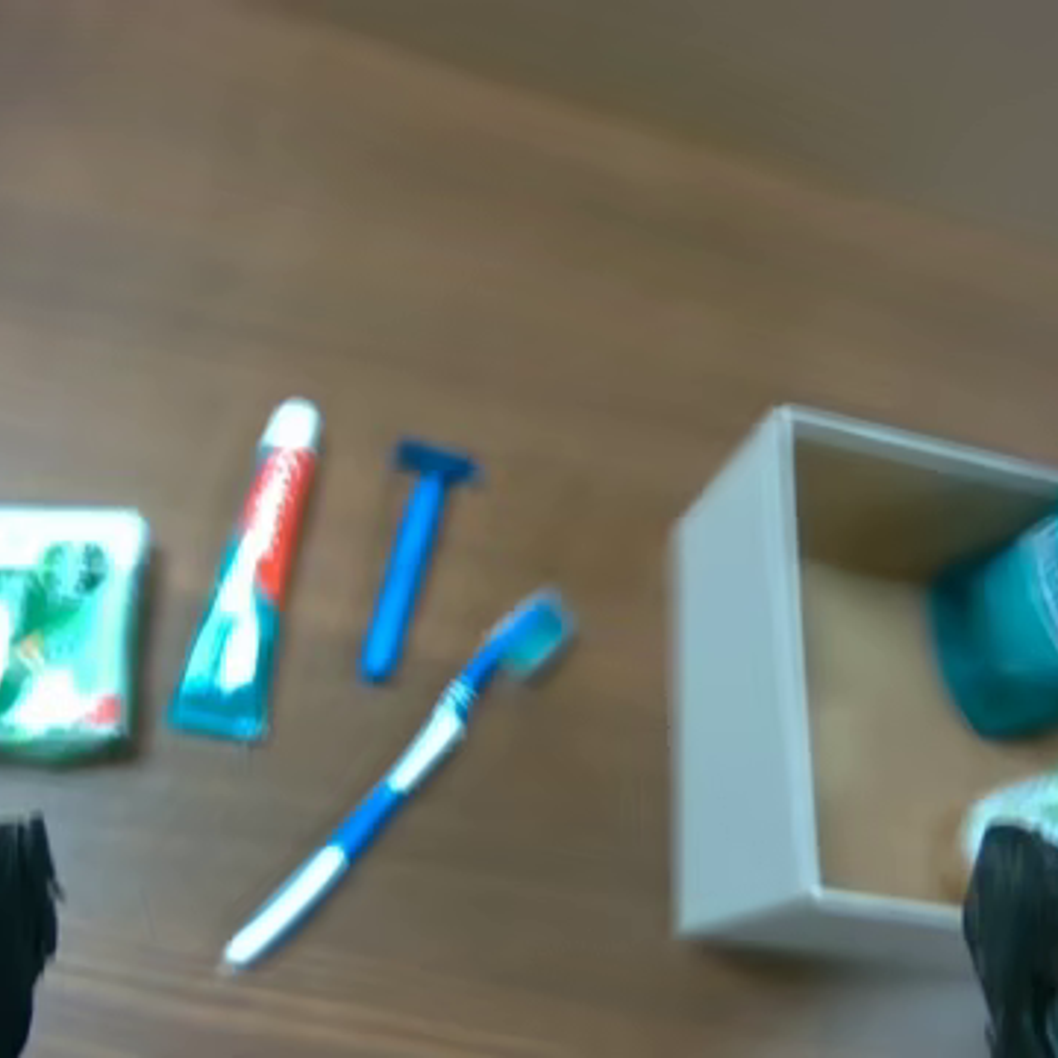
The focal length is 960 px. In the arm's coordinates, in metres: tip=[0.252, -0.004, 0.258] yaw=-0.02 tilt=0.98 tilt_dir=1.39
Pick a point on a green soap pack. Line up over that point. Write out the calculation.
Green soap pack: at (39, 692)
Where the gripper would land: (326, 998)
Gap right in the image ≈ -0.109 m
Gap up in the image ≈ 0.092 m
Image right, in the arm's axes = (cos(yaw), sin(yaw)) = (cos(-0.02), sin(-0.02)) = (1.000, -0.020)
Image up, in the arm's axes = (-sin(yaw), cos(yaw)) = (0.020, 1.000)
Move = gap right × image right + gap up × image up = -0.109 × (1.000, -0.020) + 0.092 × (0.020, 1.000) = (-0.107, 0.094) m
Goal = tip + move = (0.252, -0.004) + (-0.107, 0.094) = (0.145, 0.090) m
Length of the move = √((-0.107)² + 0.094²) = 0.142 m
Lined up before the move (within 0.02 m)? 0.142 ≥ 0.02, so no
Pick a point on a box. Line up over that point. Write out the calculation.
Box: at (771, 818)
Where the gripper would land: (326, 998)
Gap right in the image ≈ 0.133 m
Gap up in the image ≈ 0.053 m
Image right, in the arm's axes = (cos(yaw), sin(yaw)) = (cos(-0.02), sin(-0.02)) = (1.000, -0.020)
Image up, in the arm's axes = (-sin(yaw), cos(yaw)) = (0.020, 1.000)
Move = gap right × image right + gap up × image up = 0.133 × (1.000, -0.020) + 0.053 × (0.020, 1.000) = (0.134, 0.050) m
Goal = tip + move = (0.252, -0.004) + (0.134, 0.050) = (0.386, 0.046) m
Length of the move = √(0.134² + 0.050²) = 0.143 m
Lined up before the move (within 0.02 m)? 0.143 ≥ 0.02, so no
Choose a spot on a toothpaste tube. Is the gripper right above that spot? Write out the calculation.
Toothpaste tube: at (216, 706)
Where the gripper would land: (326, 998)
Gap right in the image ≈ -0.052 m
Gap up in the image ≈ 0.098 m
Image right, in the arm's axes = (cos(yaw), sin(yaw)) = (cos(-0.02), sin(-0.02)) = (1.000, -0.020)
Image up, in the arm's axes = (-sin(yaw), cos(yaw)) = (0.020, 1.000)
Move = gap right × image right + gap up × image up = -0.052 × (1.000, -0.020) + 0.098 × (0.020, 1.000) = (-0.050, 0.099) m
Goal = tip + move = (0.252, -0.004) + (-0.050, 0.099) = (0.202, 0.095) m
Length of the move = √((-0.050)² + 0.099²) = 0.111 m
Lined up (within 0.02 m)? 0.111 ≥ 0.02, so no
